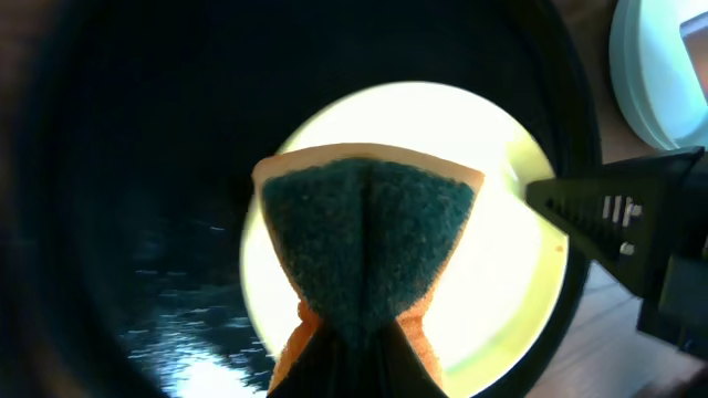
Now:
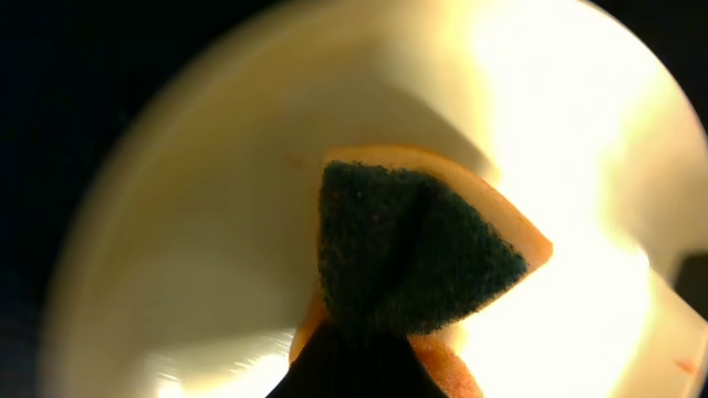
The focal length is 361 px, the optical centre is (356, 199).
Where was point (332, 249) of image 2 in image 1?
moved
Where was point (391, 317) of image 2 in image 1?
on the gripper
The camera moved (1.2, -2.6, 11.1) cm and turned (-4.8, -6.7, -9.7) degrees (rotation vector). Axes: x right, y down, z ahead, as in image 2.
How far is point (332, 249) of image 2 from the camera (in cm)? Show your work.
Match in image 1: it moved, so can't triangulate
Depth by eye ≈ 8.4 cm
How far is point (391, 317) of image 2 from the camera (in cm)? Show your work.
Match in image 1: it moves with the camera, so can't triangulate
Depth by eye ≈ 8.3 cm
